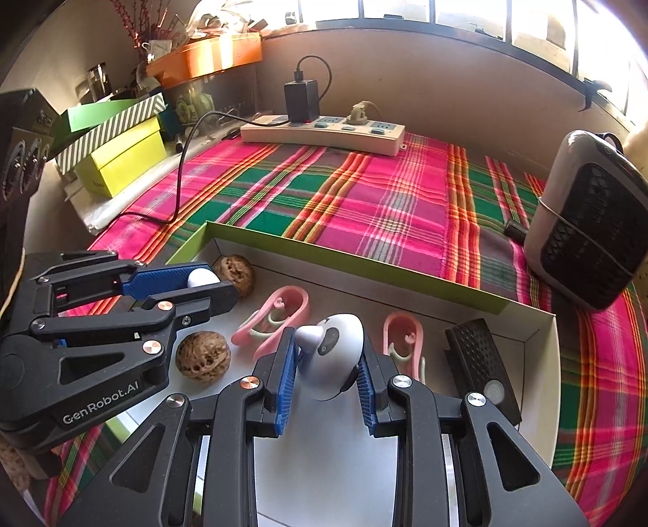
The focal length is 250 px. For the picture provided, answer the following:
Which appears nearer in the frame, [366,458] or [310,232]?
[366,458]

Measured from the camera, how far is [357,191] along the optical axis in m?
0.233

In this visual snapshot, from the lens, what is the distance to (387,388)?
7.5 centimetres

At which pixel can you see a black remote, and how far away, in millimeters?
[478, 365], 100 millimeters

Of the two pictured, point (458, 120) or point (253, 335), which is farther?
point (458, 120)

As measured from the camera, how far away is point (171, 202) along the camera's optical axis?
25.3cm

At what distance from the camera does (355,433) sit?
105 mm

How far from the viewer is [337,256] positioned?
0.137 meters

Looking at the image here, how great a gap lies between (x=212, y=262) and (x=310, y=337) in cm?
11.6

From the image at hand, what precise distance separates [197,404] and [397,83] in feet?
1.697

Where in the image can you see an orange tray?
(207, 57)

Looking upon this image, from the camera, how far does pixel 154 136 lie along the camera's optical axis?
0.335 metres

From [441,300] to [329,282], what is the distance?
2.70 inches

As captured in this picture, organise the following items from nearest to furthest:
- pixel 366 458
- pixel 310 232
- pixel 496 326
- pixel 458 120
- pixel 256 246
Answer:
pixel 366 458
pixel 496 326
pixel 256 246
pixel 310 232
pixel 458 120

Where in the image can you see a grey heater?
[591,219]

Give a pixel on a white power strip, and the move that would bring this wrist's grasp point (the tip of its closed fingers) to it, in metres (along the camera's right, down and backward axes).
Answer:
(324, 132), offset (0.003, -0.227, -0.173)

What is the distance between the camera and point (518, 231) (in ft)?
0.604

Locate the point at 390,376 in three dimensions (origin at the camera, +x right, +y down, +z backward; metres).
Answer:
(0.025, 0.038, -0.083)

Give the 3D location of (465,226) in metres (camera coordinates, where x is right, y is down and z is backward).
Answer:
(0.130, -0.042, -0.197)

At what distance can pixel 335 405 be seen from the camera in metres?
0.115

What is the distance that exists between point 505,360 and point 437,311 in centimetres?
5.8
